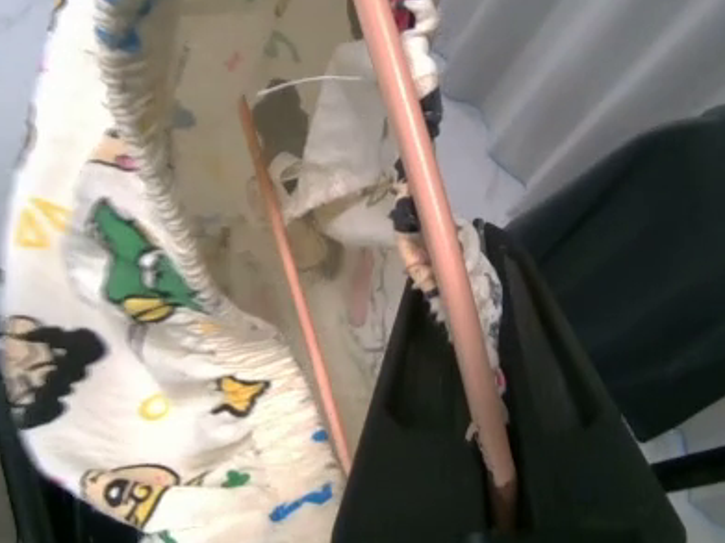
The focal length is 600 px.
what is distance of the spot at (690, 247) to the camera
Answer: About 48.3 cm
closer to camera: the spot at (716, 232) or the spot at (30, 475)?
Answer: The spot at (30, 475)
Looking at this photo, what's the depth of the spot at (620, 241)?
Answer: About 49.9 cm
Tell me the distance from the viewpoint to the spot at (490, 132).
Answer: About 161.9 cm
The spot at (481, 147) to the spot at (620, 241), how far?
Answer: About 115.2 cm
